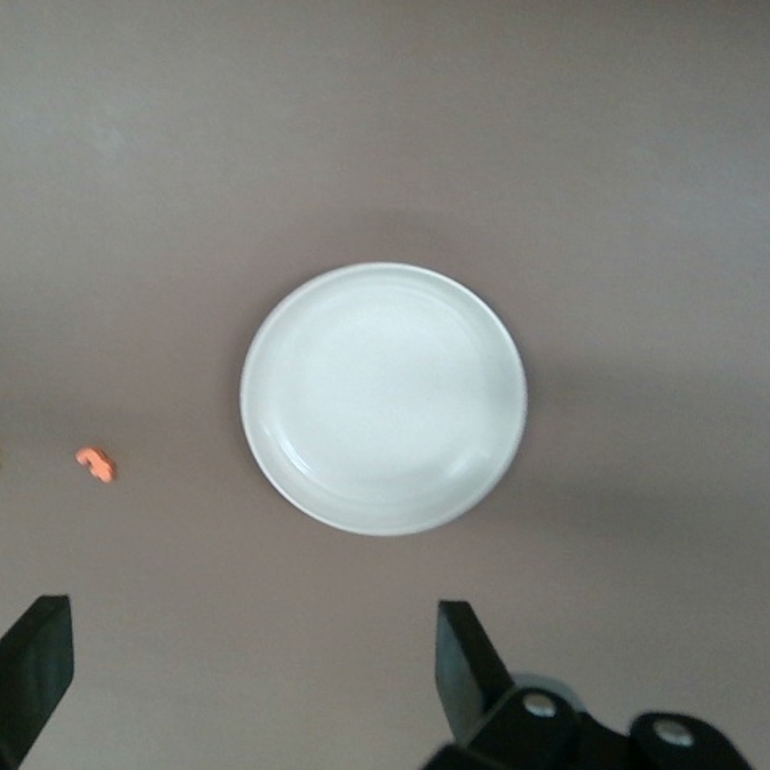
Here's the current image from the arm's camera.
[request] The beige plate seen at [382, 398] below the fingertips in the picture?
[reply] No.
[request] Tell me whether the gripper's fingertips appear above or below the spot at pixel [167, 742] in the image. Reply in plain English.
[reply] In the image, the gripper's fingertips are above the spot at pixel [167, 742].
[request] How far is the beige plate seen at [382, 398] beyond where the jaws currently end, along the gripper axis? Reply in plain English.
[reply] 29.9 centimetres more.
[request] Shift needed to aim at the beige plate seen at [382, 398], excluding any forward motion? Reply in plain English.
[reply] Move the gripper 7.4 centimetres to the right and 1.7 centimetres up.
